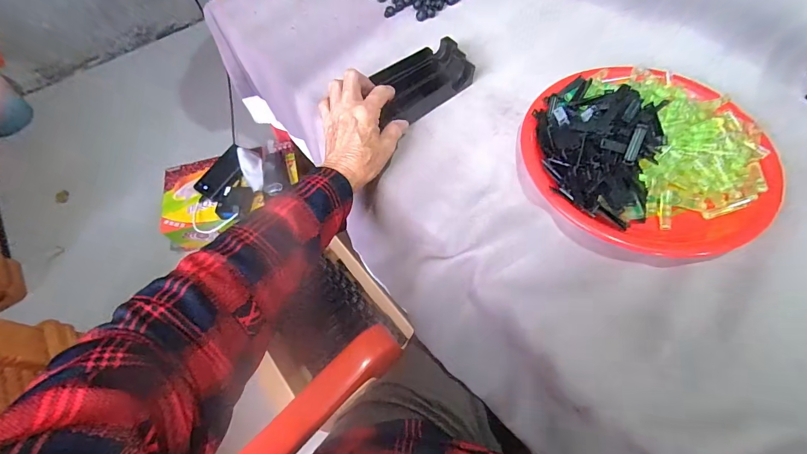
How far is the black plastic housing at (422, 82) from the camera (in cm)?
50.2
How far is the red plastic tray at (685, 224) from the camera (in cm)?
41.4
